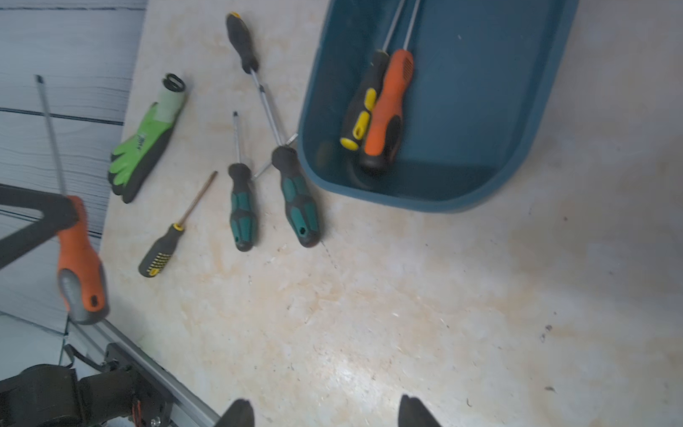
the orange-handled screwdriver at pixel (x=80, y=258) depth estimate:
6.9 in
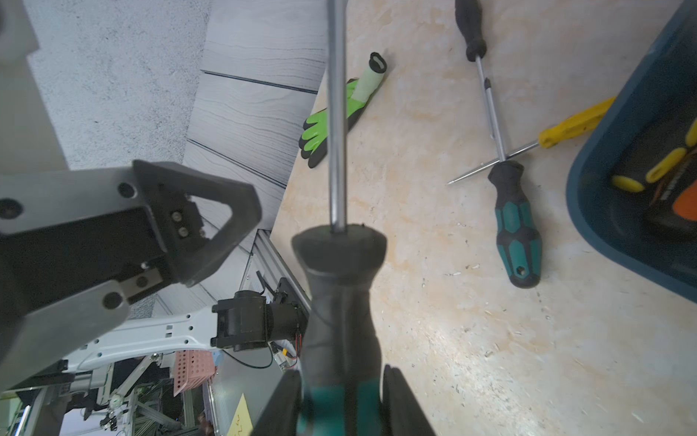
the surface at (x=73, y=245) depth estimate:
3.9 in
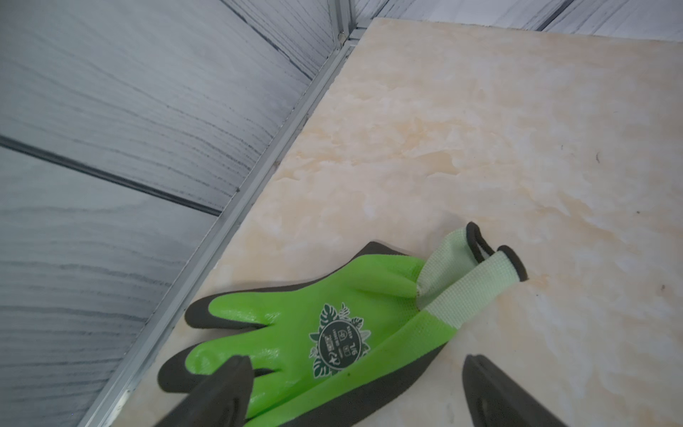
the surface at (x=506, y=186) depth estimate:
7.9 in
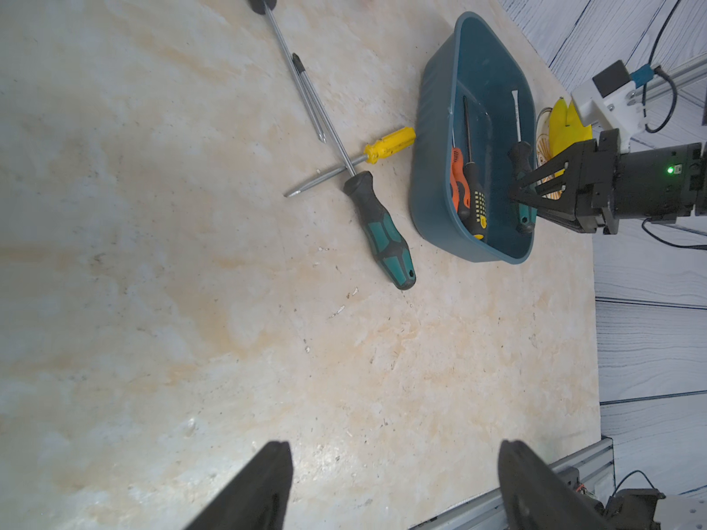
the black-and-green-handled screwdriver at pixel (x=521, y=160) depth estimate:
12.4 in
